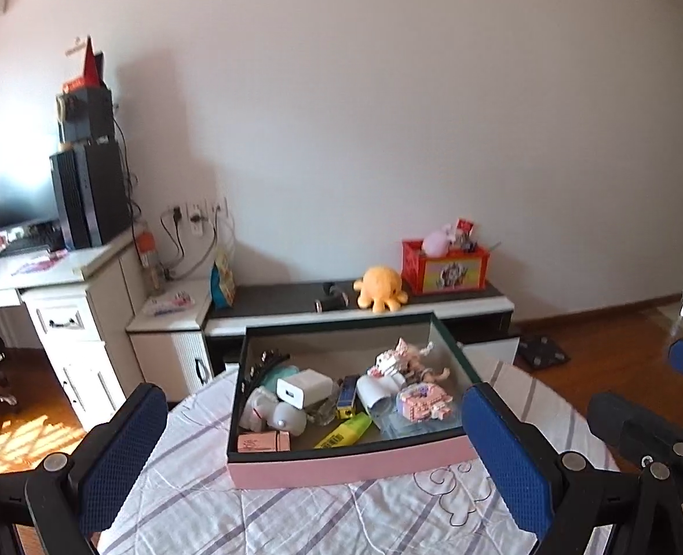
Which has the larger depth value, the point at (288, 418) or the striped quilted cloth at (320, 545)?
the point at (288, 418)
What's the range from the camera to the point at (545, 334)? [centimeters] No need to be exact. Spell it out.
one hundred seventy-eight centimetres
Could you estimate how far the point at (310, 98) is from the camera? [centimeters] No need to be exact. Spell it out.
one hundred twenty-seven centimetres
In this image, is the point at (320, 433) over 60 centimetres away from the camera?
no
